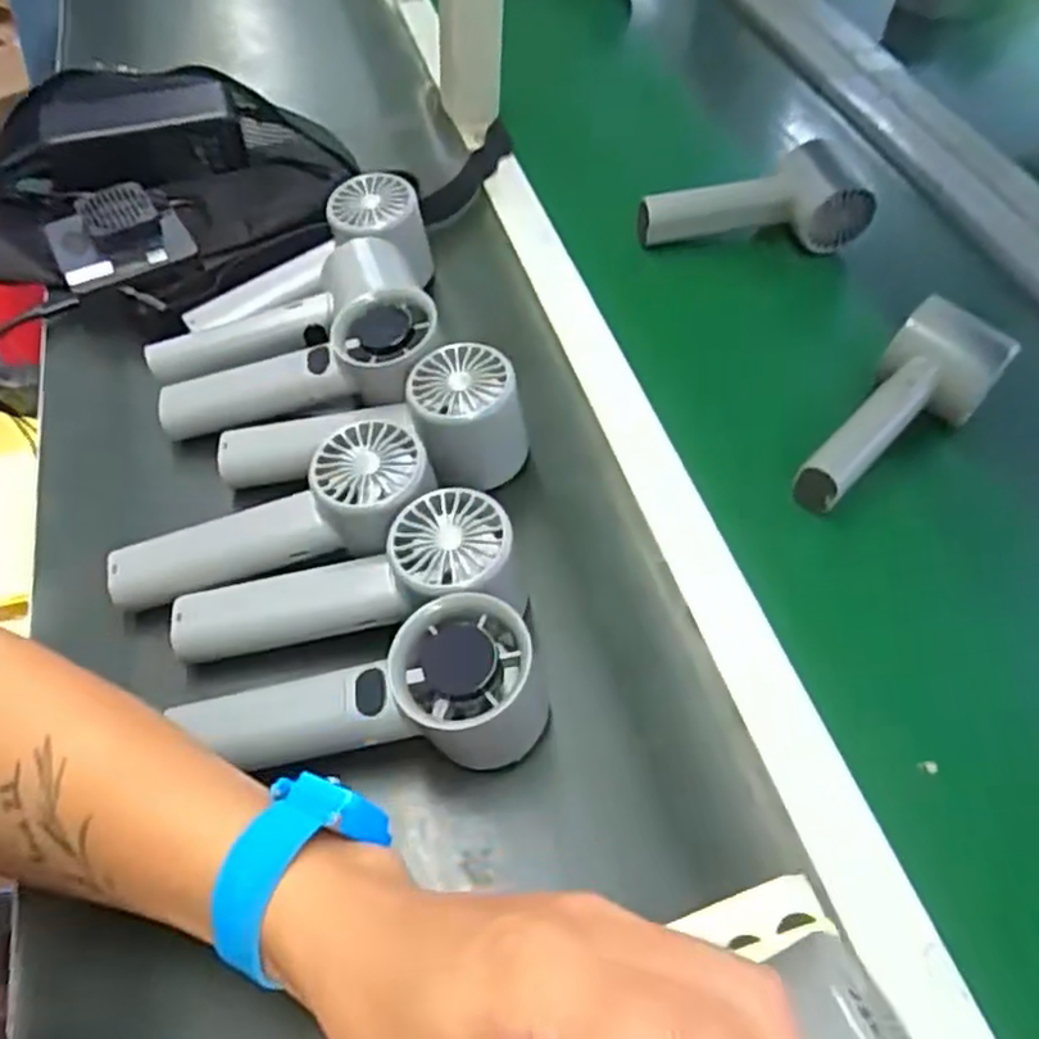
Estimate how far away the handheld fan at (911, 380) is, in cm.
44.1
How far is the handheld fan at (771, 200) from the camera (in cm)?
56.3
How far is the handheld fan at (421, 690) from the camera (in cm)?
34.1
